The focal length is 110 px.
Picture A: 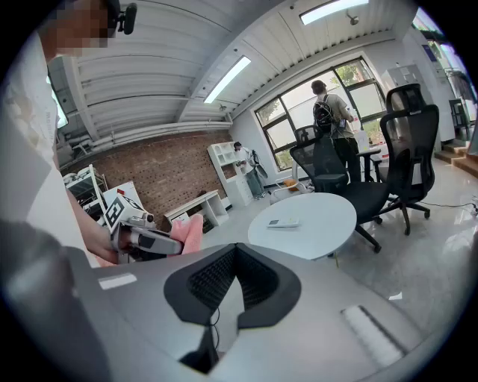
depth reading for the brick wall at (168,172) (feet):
8.1
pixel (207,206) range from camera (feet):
8.3
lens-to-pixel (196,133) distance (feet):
10.3
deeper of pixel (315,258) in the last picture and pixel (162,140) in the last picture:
pixel (162,140) in the last picture
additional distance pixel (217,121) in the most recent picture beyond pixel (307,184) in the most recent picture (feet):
3.7
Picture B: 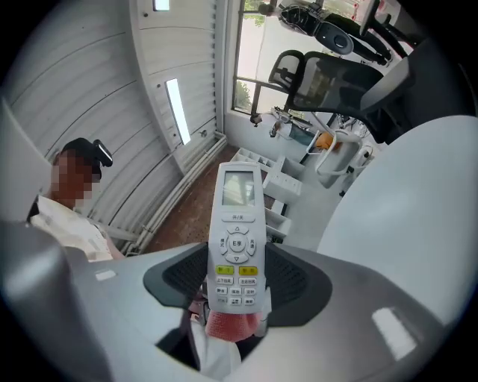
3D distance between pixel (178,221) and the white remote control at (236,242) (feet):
9.8
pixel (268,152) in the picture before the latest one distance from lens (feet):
11.1
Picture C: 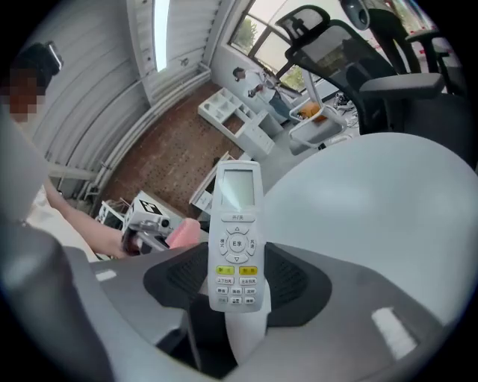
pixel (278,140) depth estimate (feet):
8.4
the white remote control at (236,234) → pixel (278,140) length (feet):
9.6
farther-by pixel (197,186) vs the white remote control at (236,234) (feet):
8.0
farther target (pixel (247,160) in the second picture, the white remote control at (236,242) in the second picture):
pixel (247,160) in the second picture
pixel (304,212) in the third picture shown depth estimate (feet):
0.7
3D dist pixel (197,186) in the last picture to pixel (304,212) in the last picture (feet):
8.5
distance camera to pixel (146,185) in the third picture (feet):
6.8
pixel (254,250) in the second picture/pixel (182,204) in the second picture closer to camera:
pixel (254,250) in the second picture
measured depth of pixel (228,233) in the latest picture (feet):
0.3
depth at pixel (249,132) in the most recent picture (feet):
7.9
